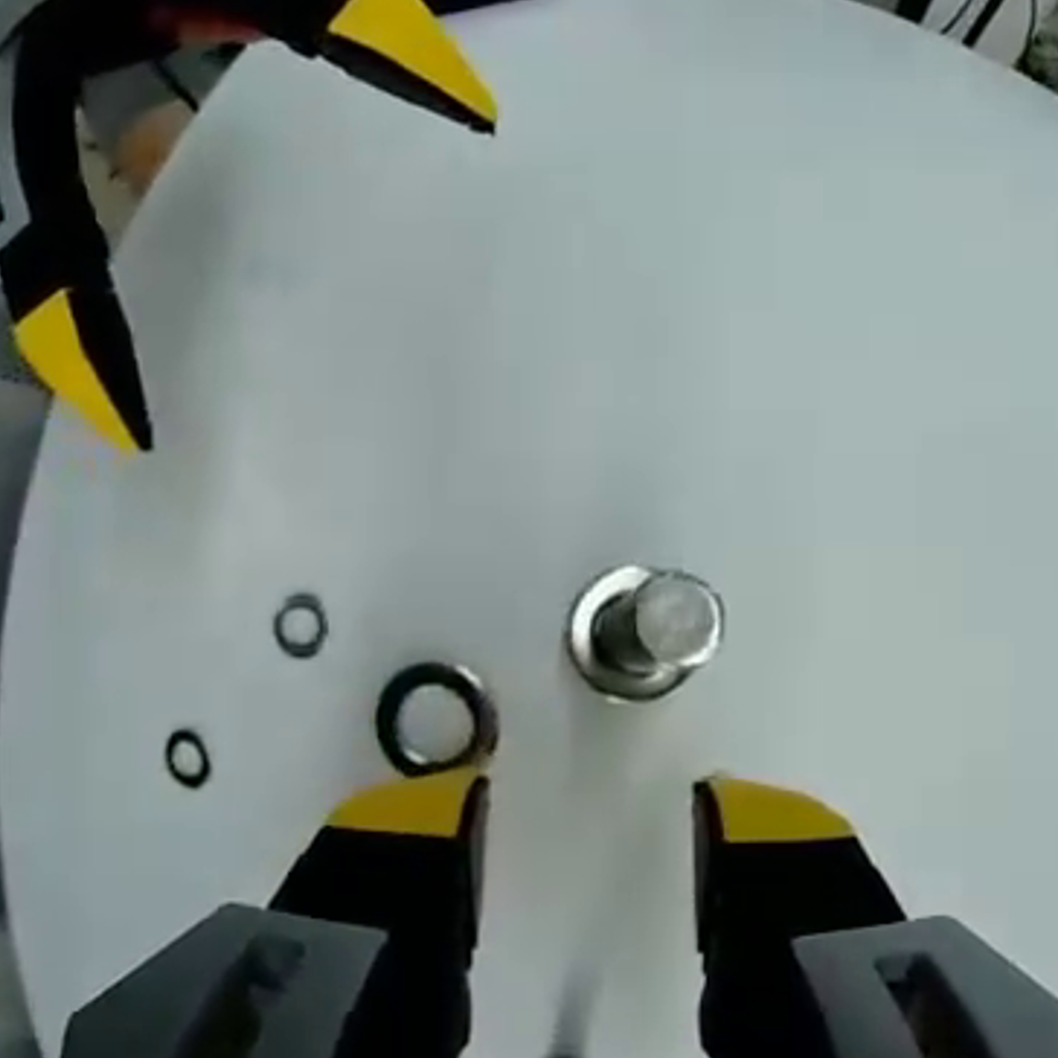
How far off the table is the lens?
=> The camera is at 175 mm.
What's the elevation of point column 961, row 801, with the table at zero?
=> It's 0 mm up.
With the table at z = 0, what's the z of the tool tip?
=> I'd estimate 39 mm.
